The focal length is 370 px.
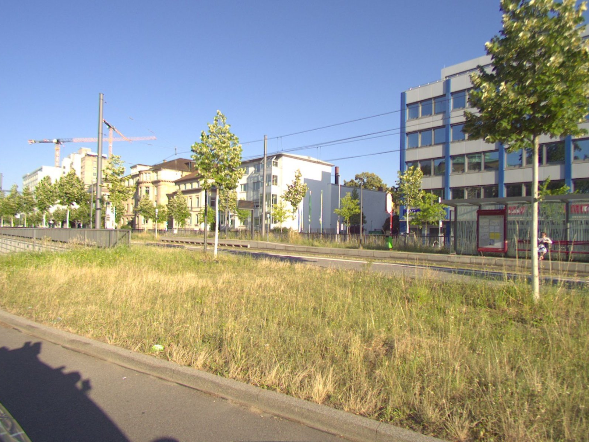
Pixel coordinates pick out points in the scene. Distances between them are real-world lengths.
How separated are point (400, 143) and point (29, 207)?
144ft

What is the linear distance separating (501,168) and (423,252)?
65.2 feet

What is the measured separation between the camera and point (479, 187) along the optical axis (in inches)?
1486

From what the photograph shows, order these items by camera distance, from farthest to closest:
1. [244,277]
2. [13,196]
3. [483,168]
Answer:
[13,196]
[483,168]
[244,277]

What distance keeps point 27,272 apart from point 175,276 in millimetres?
4053

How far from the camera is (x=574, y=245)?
650 inches

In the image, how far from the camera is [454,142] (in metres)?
39.7

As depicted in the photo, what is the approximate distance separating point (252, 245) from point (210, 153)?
1567cm

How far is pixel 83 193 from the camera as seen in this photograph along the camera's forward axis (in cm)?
2753

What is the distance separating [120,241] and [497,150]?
35023 millimetres

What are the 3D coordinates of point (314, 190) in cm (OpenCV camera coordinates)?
(345, -522, 6428)

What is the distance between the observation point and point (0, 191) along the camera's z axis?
58.1 meters

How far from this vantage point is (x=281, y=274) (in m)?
10.1

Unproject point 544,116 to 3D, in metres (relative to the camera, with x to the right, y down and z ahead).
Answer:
(4.08, -1.66, 6.21)

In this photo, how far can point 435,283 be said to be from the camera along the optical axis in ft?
26.4

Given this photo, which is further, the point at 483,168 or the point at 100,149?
the point at 483,168

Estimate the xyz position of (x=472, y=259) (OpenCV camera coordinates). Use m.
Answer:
(7.91, 1.68, 16.78)

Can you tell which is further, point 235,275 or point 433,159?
point 433,159

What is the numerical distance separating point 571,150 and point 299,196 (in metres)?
23.7

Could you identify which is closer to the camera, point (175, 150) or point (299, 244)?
point (175, 150)

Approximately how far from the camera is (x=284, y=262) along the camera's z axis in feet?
41.3

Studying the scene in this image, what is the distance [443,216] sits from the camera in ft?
122

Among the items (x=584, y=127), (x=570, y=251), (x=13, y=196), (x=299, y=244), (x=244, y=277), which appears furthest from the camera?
(x=13, y=196)
